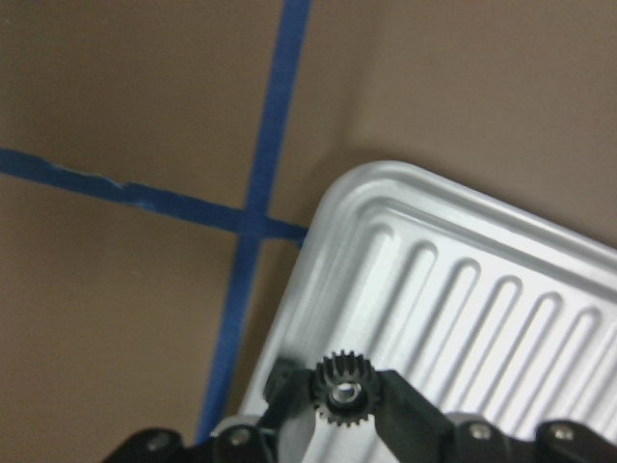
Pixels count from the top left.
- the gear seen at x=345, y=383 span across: 0.8 inches
